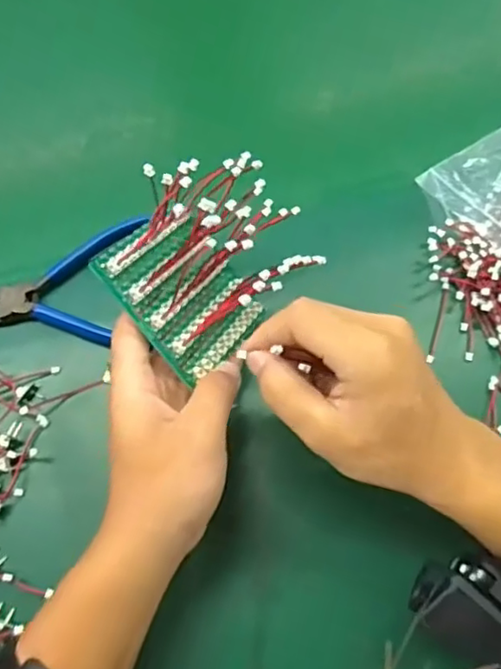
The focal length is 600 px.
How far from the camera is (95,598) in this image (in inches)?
10.89

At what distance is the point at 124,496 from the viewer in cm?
29.0

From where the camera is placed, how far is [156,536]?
11.03 inches

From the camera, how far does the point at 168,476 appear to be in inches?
11.03

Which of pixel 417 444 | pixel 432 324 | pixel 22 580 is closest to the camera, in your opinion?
pixel 417 444

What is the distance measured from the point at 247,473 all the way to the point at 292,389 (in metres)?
0.098

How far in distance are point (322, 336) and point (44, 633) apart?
18.1cm

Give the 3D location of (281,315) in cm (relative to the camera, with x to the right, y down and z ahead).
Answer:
(1.5, -0.9, 28.4)

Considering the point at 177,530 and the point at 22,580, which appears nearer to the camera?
the point at 177,530

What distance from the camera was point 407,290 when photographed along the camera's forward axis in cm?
40.2

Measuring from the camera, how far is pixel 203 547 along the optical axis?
1.158 feet

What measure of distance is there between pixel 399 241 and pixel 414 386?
17.3 cm

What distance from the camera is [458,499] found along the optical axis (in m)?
0.278

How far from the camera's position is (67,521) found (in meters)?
0.362

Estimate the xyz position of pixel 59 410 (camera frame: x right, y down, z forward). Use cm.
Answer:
(-11.8, 4.7, 38.2)

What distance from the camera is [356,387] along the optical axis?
0.885 feet

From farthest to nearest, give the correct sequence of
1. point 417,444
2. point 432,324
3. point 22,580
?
point 432,324
point 22,580
point 417,444

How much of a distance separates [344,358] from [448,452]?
6.7 centimetres

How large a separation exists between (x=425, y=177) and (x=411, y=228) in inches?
1.47

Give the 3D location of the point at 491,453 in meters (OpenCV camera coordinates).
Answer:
(0.115, 0.056, 0.288)

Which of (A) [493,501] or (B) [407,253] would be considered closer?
(A) [493,501]

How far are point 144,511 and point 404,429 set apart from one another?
12.3cm

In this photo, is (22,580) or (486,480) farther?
(22,580)
